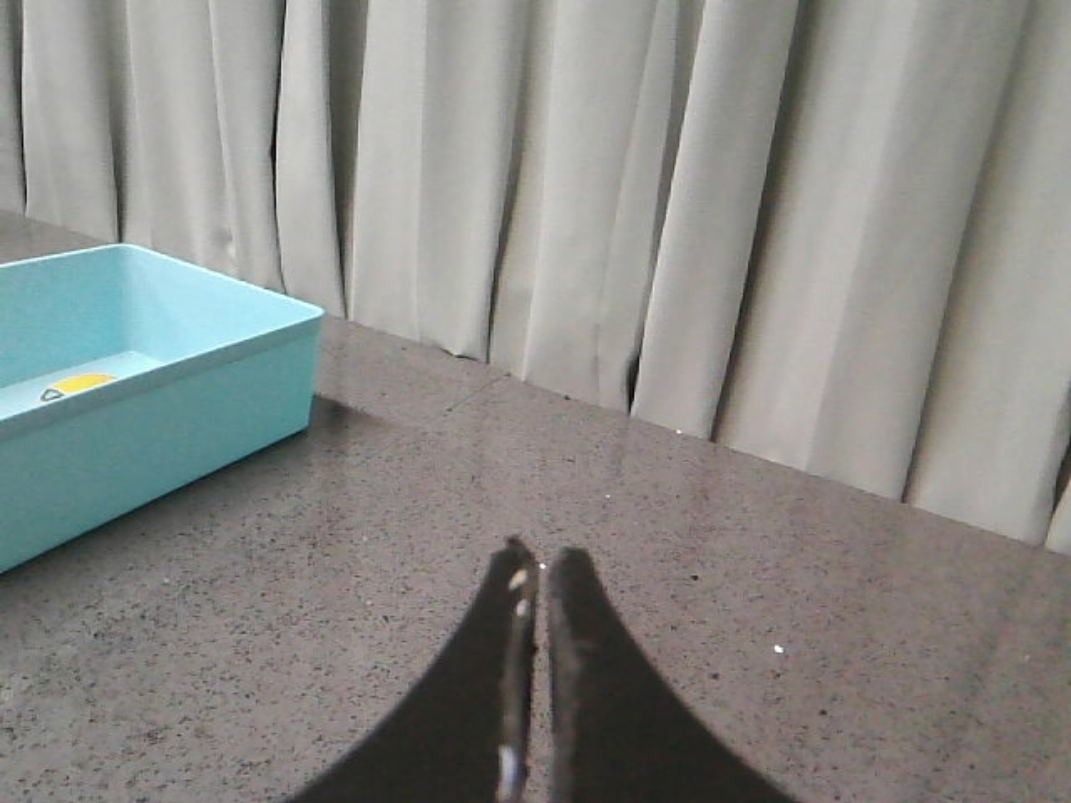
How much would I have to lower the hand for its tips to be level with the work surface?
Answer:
About 10.0 inches.
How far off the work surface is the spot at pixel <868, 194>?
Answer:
About 9.5 inches.
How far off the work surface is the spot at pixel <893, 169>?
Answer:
About 10.3 inches.
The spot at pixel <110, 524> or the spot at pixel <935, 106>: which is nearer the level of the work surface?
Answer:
The spot at pixel <110, 524>.
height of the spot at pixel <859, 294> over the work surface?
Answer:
About 6.5 inches.
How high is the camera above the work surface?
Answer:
About 13.0 inches.
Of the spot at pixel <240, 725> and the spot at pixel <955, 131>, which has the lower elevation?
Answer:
The spot at pixel <240, 725>.
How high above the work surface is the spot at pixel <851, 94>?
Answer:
About 12.1 inches.
